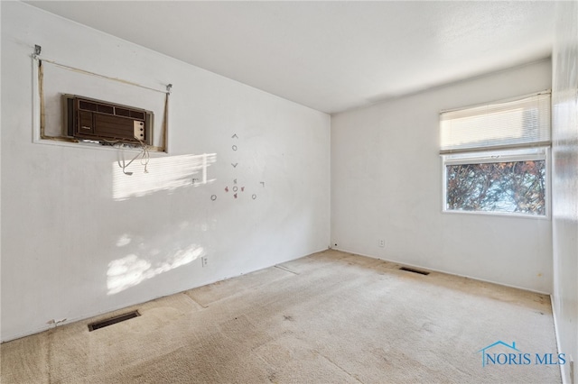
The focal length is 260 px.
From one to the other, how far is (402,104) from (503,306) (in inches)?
115

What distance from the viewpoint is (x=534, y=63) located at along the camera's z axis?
2.90 metres

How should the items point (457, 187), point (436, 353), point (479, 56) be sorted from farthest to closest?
1. point (457, 187)
2. point (479, 56)
3. point (436, 353)

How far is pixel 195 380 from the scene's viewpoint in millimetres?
1592

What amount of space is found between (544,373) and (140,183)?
357 centimetres

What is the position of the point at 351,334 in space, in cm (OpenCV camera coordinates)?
(51, 117, 209)

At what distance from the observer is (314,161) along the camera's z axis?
469 cm

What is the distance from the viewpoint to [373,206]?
434cm

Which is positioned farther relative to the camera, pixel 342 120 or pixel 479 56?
pixel 342 120

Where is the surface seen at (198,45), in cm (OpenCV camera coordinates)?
(-93, -151, 262)

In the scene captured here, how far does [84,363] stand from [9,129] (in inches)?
73.1

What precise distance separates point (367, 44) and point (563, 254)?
91.5 inches

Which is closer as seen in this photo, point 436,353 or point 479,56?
point 436,353

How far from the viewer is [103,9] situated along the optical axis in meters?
2.11

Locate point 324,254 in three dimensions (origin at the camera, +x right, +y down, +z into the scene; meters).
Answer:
(0.64, 1.12, 4.57)

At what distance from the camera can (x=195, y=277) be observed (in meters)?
3.05

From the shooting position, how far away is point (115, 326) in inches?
86.6

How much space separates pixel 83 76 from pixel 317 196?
11.8 feet

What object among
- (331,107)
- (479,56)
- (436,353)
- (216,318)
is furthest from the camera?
(331,107)

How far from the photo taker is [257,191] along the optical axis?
3764mm

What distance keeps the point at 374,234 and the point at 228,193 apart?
8.37 ft

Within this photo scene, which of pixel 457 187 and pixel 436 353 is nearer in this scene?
pixel 436 353

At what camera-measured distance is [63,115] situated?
2.22 meters
